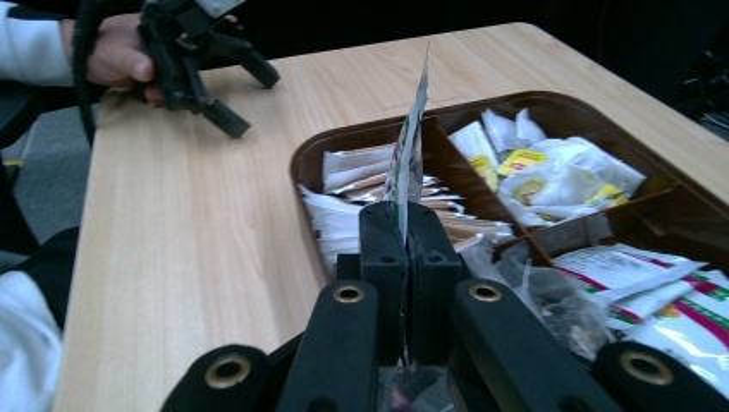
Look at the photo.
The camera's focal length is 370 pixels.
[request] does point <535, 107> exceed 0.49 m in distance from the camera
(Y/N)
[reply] N
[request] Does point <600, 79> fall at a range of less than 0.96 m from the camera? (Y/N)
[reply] Y
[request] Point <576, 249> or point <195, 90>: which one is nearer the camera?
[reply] The nearer one is point <576, 249>.
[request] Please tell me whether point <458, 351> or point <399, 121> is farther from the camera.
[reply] It would be point <399, 121>.
